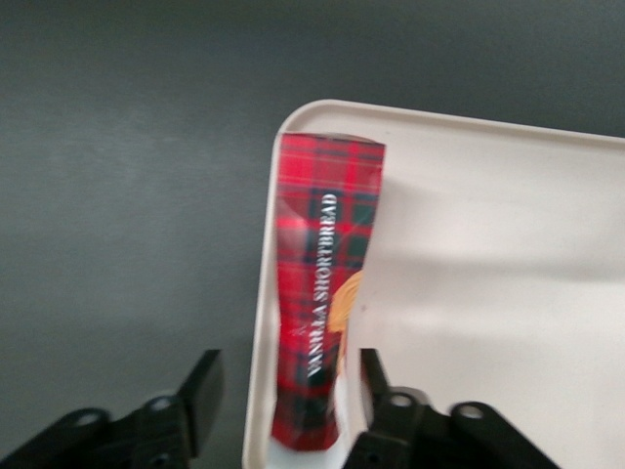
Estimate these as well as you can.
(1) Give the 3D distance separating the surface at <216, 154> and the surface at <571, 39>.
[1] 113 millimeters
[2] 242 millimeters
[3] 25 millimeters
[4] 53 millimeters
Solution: 2
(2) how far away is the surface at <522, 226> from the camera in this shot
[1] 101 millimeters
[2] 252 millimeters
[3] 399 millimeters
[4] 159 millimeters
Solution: 2
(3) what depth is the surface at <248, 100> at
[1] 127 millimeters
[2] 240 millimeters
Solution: 2
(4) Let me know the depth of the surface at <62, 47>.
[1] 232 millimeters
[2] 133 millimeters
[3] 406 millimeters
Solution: 1
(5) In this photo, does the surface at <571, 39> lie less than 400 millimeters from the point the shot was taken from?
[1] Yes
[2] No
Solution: 1
